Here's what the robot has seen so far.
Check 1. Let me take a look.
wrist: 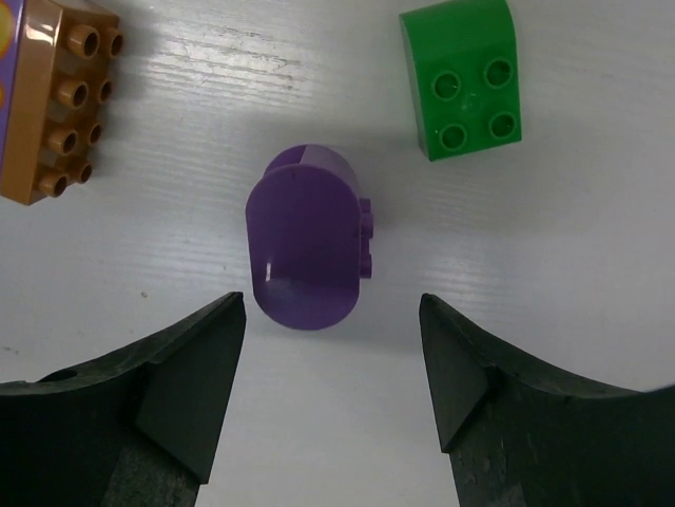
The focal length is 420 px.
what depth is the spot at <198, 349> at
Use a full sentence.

Looking through the camera, the spot at <198, 349> is about 0.105 m away.

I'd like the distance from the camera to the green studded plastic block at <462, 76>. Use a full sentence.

The depth of the green studded plastic block at <462, 76> is 0.130 m.

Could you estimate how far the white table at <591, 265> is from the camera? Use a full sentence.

The distance between the lens and the white table at <591, 265> is 0.181 m.

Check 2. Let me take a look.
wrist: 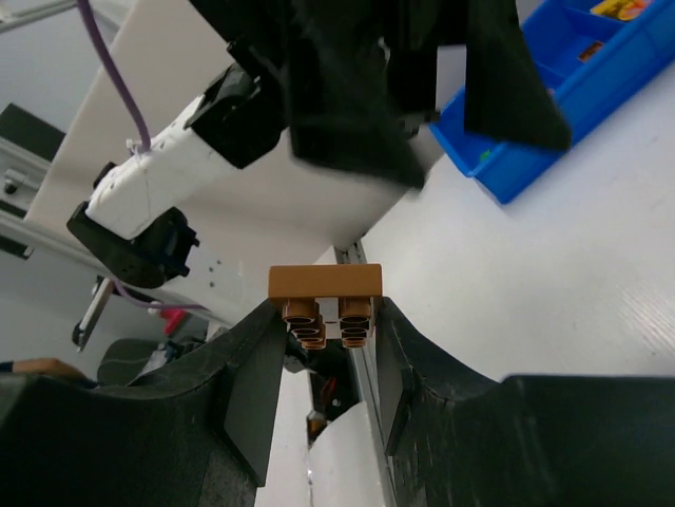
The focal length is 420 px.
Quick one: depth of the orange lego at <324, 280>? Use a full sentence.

The range from the camera to the orange lego at <324, 280> is 0.114 m.

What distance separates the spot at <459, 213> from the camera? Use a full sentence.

Along the camera's viewing axis, the spot at <459, 213> is 0.670 m out.

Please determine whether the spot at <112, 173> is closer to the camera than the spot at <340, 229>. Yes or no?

yes

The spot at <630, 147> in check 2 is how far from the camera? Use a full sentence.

Seen from the camera, the spot at <630, 147> in check 2 lies at a depth of 0.487 m.

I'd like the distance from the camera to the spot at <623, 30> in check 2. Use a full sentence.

The estimated depth of the spot at <623, 30> in check 2 from the camera is 0.465 m.

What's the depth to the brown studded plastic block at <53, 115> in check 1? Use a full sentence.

In camera coordinates, the brown studded plastic block at <53, 115> in check 1 has a depth of 0.126 m.

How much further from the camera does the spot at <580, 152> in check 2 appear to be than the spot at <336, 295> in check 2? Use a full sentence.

Depth-wise, the spot at <580, 152> in check 2 exceeds the spot at <336, 295> in check 2 by 0.424 m.

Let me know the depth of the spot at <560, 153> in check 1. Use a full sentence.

In camera coordinates, the spot at <560, 153> in check 1 has a depth of 0.160 m.

